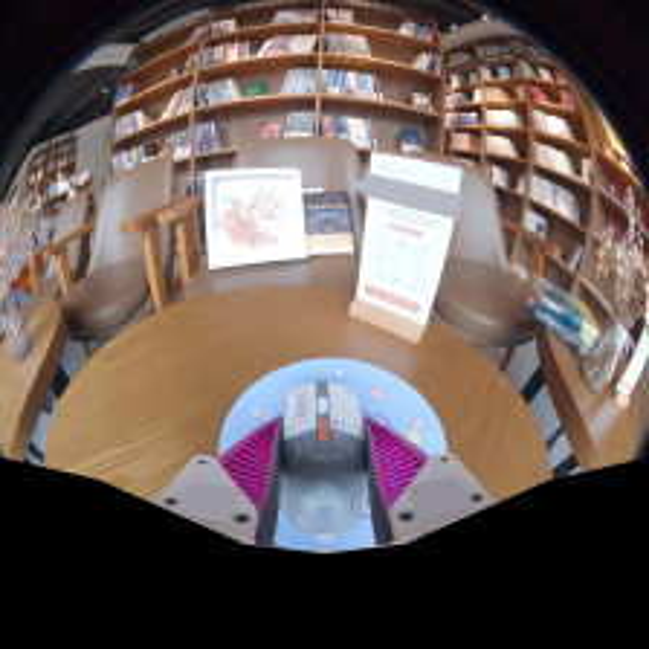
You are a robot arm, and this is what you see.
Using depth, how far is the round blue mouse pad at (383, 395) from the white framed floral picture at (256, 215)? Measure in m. 0.606 m.
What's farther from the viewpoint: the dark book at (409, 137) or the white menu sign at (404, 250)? The dark book.
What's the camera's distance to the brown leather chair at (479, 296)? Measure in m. 0.628 m.
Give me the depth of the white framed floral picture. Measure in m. 0.648 m.
